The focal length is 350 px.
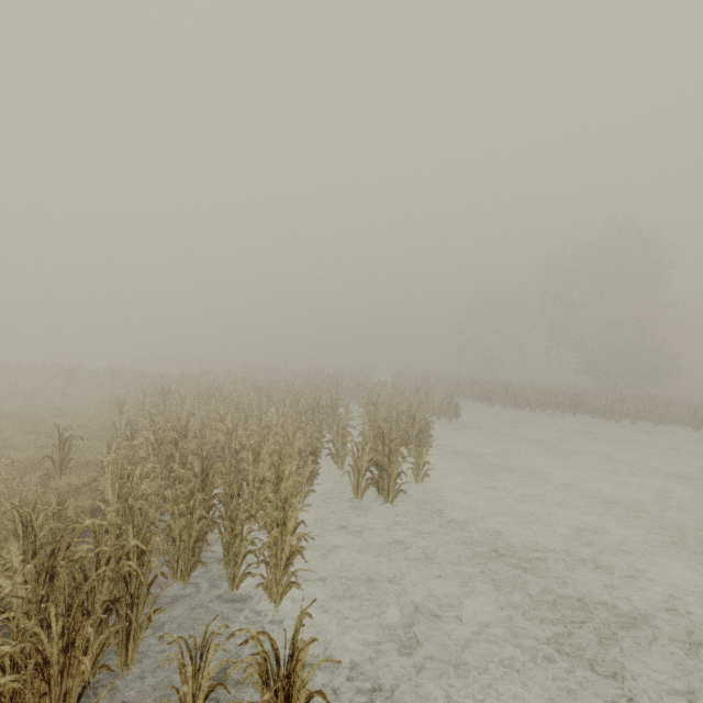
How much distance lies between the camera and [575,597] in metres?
6.01

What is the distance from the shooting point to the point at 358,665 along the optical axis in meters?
4.38

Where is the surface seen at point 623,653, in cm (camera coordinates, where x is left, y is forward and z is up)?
(-379, 489, -420)

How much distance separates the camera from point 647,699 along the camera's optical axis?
4.23 meters

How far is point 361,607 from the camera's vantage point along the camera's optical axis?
5371 mm

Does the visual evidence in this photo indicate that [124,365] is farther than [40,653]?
Yes

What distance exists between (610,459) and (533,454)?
3.10 meters

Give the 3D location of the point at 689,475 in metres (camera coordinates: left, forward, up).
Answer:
(-12.61, 13.12, -4.61)

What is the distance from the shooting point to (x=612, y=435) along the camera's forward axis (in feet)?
63.9

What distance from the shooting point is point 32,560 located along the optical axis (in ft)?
10.8

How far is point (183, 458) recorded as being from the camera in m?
7.88

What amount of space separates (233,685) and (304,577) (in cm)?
207

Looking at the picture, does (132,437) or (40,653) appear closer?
(40,653)

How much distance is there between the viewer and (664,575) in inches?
268

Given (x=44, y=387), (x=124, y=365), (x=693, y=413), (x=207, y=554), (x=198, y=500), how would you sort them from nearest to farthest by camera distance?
(x=198, y=500) → (x=207, y=554) → (x=693, y=413) → (x=44, y=387) → (x=124, y=365)

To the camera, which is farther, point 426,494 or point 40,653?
point 426,494

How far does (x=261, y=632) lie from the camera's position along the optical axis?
2928 mm

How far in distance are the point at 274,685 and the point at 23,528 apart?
15.2ft

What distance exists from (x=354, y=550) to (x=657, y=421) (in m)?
24.8

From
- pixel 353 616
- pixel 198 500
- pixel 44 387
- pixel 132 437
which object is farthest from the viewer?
pixel 44 387

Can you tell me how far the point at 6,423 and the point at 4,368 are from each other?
18447 millimetres

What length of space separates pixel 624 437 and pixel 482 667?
19.6m
